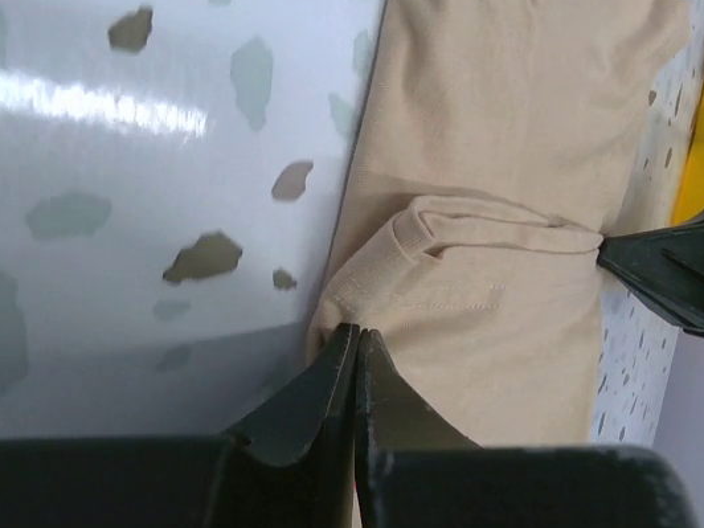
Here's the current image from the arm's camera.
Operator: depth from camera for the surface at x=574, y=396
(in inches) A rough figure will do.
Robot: approx. 12 inches
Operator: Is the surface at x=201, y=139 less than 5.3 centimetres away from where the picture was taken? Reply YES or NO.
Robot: NO
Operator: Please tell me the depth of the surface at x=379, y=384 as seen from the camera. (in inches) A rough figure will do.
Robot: approx. 4 inches
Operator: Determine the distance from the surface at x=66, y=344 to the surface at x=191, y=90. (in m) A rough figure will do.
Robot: approx. 0.05 metres
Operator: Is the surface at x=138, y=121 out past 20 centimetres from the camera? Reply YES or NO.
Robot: NO
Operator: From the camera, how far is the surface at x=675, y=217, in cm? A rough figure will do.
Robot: approx. 46 centimetres
